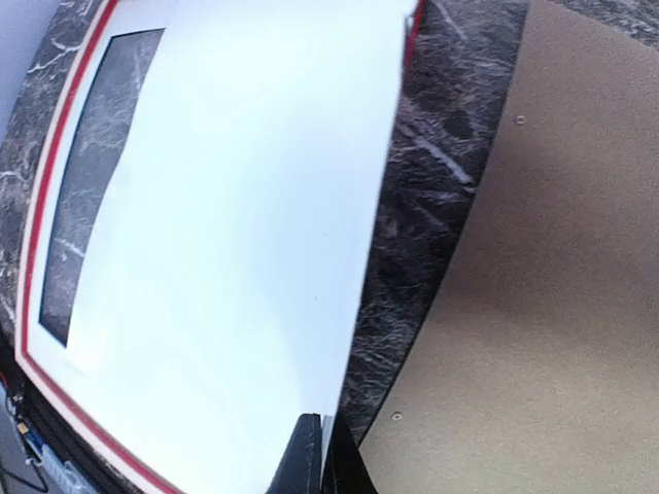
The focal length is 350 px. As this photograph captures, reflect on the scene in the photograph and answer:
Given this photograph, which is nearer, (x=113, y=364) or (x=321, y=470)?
(x=321, y=470)

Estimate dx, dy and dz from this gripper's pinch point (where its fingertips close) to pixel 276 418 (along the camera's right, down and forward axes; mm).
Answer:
(-26, 47, 94)

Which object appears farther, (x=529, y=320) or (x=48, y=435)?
(x=48, y=435)

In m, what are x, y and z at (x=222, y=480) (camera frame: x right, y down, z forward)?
(-0.067, 0.159, 0.200)

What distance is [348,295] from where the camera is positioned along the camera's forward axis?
17.9 cm

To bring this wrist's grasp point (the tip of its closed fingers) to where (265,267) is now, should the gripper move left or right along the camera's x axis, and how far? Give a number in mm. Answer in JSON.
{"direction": "left", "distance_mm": 31}

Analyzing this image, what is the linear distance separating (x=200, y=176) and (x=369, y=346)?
14.7 cm

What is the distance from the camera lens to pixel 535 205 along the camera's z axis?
154 millimetres

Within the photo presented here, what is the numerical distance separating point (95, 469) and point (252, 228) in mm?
311

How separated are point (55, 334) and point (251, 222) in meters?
0.256

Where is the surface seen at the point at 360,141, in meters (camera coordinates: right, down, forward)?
(0.022, -0.057, 0.182)

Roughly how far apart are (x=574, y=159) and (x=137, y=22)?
1.230ft

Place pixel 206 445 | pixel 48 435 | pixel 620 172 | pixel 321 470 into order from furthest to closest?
1. pixel 48 435
2. pixel 206 445
3. pixel 620 172
4. pixel 321 470

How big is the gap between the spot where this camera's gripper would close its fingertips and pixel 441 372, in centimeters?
9.5

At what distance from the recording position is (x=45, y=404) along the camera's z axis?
0.956 ft

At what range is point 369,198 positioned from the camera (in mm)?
178

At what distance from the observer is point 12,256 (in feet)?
1.073

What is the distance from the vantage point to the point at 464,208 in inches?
6.65

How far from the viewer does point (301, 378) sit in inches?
7.27

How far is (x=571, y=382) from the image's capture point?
5.56 inches

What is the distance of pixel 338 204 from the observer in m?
0.184

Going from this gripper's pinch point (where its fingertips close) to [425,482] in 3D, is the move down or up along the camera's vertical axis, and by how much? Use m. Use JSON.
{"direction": "down", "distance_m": 0.080}

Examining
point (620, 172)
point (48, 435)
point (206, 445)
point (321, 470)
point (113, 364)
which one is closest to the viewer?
point (321, 470)

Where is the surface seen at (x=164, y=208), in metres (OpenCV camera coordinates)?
(-0.107, -0.027, 0.225)

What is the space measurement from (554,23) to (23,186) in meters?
0.543

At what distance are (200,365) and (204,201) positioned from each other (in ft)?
0.344
